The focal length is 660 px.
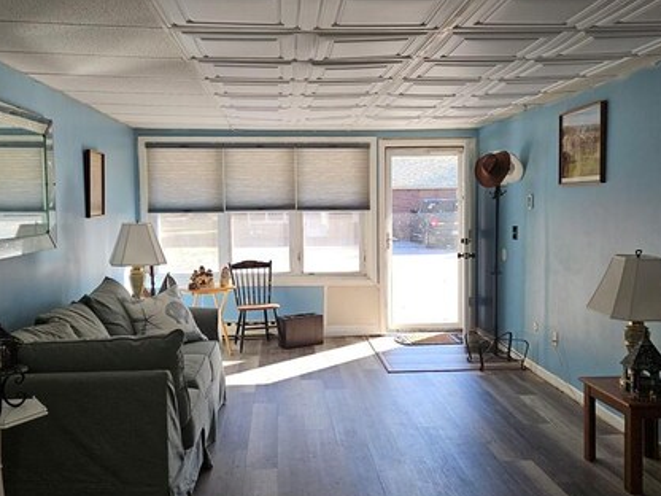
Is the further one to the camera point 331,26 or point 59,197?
point 59,197

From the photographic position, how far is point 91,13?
8.87ft

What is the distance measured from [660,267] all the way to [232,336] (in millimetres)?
4834

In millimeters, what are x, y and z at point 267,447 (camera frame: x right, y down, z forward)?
(-394, 1257, 4210)

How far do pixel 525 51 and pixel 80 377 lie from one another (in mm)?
2706

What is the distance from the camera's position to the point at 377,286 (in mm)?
7558

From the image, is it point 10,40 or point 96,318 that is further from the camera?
point 96,318

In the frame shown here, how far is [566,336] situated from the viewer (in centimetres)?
526

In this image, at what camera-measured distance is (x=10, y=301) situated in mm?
3826

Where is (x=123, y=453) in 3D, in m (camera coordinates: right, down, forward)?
(-0.88, 0.87, 2.85)

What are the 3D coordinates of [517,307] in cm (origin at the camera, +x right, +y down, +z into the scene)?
(182, 58, 642)

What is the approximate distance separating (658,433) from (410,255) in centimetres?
395

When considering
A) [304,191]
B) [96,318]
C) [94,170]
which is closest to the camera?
[96,318]

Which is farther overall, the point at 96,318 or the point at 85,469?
the point at 96,318

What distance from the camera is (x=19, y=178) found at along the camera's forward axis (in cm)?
384

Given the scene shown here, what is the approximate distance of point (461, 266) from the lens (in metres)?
7.48

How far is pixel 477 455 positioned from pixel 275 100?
115 inches

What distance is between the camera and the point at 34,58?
354 centimetres

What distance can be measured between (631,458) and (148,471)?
2.43 meters

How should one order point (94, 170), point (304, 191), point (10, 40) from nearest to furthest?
1. point (10, 40)
2. point (94, 170)
3. point (304, 191)

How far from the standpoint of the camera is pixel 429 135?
7383 millimetres

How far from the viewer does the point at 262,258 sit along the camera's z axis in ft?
24.9

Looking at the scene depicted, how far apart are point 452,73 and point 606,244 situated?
1.67 m
